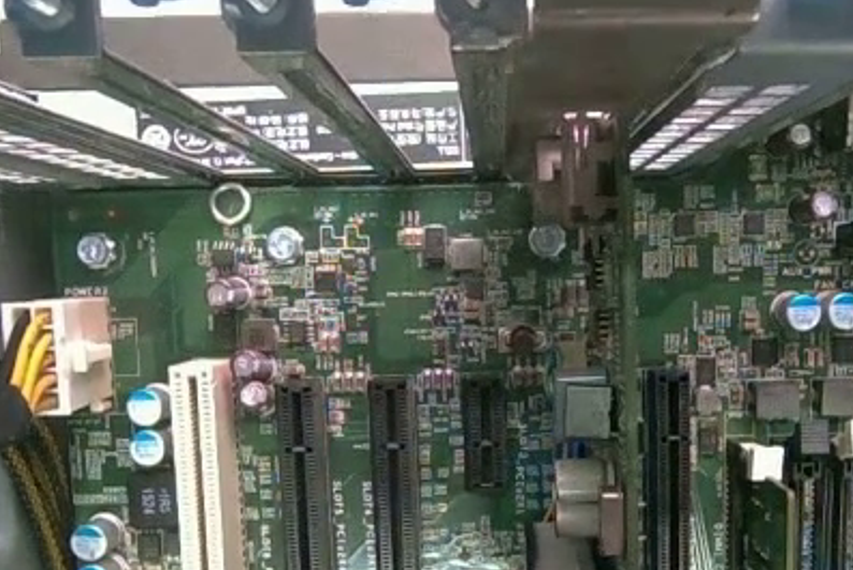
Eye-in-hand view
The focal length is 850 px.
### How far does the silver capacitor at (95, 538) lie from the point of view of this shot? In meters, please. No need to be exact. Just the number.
0.19

